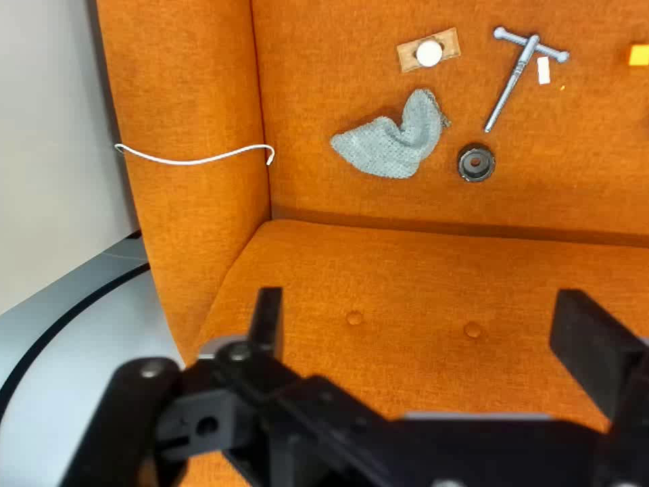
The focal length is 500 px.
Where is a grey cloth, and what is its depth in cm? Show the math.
Pixel: (395, 143)
Opposite edges: (353, 166), (444, 116)
Size in pixels = √((444 - 353)² + (166 - 116)²) = 104 px
Real size ≈ 17.0 cm
Distance = focal length × real size / size in pixels = 500 × 17.0 / 104 = 81.7 cm
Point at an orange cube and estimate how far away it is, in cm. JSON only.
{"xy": [641, 56], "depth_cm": 69.5}
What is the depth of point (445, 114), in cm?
83.1
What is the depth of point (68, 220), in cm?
78.4
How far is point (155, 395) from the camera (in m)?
0.099
